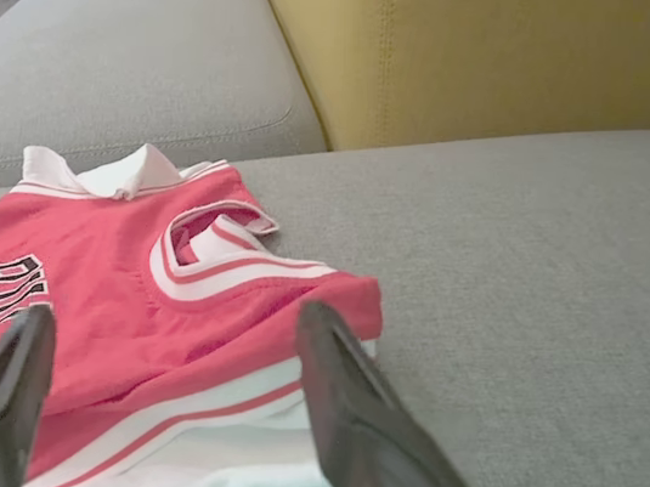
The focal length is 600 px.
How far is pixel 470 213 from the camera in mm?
378

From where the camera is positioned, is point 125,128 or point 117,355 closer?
point 117,355

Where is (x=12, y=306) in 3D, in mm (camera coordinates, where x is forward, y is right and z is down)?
(278, -158, 32)

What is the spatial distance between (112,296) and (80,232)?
0.075 m

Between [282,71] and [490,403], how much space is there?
1.874 feet

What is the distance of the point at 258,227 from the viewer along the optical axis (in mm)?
350

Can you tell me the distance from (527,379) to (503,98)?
1.204 ft

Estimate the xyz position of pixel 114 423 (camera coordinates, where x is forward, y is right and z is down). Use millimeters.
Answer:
(218, -80, 70)

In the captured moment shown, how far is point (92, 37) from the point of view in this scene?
802 mm

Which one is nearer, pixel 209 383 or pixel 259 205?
pixel 209 383

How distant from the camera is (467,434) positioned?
24.1 centimetres

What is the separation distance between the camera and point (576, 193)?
0.401 meters

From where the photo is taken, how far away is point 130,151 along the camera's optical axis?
1.970ft

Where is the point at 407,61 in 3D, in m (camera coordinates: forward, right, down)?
(0.560, 0.067, -0.157)

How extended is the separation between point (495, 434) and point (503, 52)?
1.300 ft

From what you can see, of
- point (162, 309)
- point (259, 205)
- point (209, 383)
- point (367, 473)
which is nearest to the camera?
point (367, 473)

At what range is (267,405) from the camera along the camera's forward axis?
0.218m

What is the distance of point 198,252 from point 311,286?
6.4cm

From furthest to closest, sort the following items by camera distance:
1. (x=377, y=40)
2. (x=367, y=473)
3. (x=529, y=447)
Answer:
(x=377, y=40)
(x=529, y=447)
(x=367, y=473)

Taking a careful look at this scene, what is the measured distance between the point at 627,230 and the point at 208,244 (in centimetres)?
22.7

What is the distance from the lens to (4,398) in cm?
7.5

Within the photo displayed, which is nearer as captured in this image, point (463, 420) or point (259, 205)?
point (463, 420)

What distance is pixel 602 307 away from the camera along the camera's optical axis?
30.6 cm
